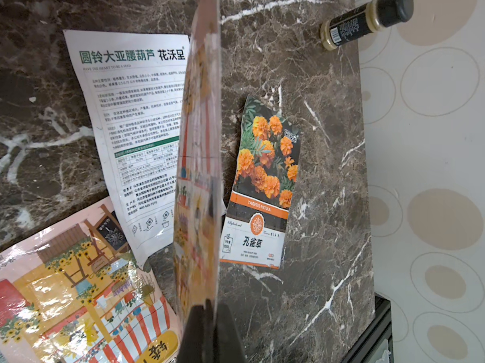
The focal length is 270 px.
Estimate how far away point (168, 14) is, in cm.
25.0
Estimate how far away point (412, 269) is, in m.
0.53
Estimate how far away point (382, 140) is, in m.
0.53
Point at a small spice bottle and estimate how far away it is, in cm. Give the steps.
Location: (387, 11)
Edges: (360, 6), (373, 31)
Size in pixels = √((373 − 360)² + (31 − 6)²) = 28 px
Real size ≈ 3.5 cm
Depth = focal length × real size / size in pixels = 270 × 3.5 / 28 = 33.8 cm
